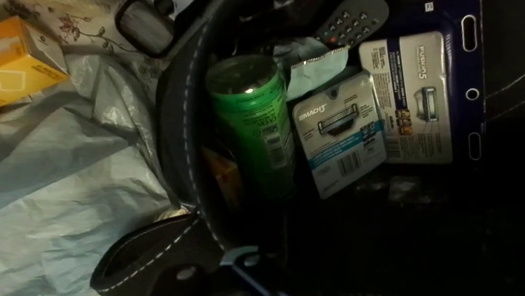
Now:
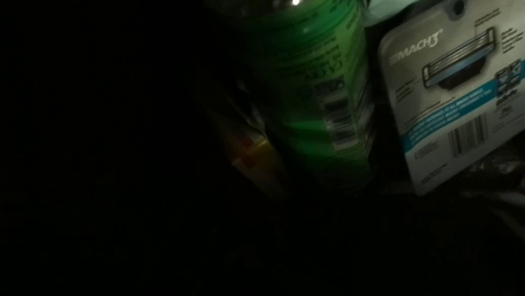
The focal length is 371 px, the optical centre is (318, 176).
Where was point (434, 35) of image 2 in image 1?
[322, 106]
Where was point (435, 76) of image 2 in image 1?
[325, 128]
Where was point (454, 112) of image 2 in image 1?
[338, 148]
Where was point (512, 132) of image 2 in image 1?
[376, 162]
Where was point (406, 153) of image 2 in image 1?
[312, 171]
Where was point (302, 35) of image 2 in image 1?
[256, 103]
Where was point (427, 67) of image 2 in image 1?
[320, 122]
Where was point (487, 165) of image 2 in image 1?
[366, 185]
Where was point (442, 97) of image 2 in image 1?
[331, 139]
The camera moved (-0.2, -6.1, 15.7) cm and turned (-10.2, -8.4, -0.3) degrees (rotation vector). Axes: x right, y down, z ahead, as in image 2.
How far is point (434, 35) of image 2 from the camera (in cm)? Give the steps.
Match in image 1: (322, 106)
Lens distortion: small
Corrected for the turn = (322, 106) rotated by (10.2, 8.4, 0.3) degrees = (379, 33)
Shift in x = 379 − 434 = -55 px
Pixels from centre = 379 − 318 = 61 px
Depth = (focal length × move right − pixels from centre × move ahead) / shift = (371 × (-0.2) − 61 × 15.7) / (-55) = (-74.2 − 957.7) / (-55) = -1031.9 / (-55) = 18.8 cm
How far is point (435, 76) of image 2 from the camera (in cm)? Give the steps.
Match in image 1: (325, 128)
Lens distortion: small
Corrected for the turn = (325, 128) rotated by (10.2, 8.4, 0.3) degrees = (382, 57)
Shift in x = 382 − 435 = -53 px
Pixels from centre = 382 − 318 = 64 px
Depth = (focal length × move right − pixels from centre × move ahead) / shift = (371 × (-0.2) − 64 × 15.7) / (-53) = (-74.2 − 1004.8) / (-53) = -1079 / (-53) = 20.4 cm
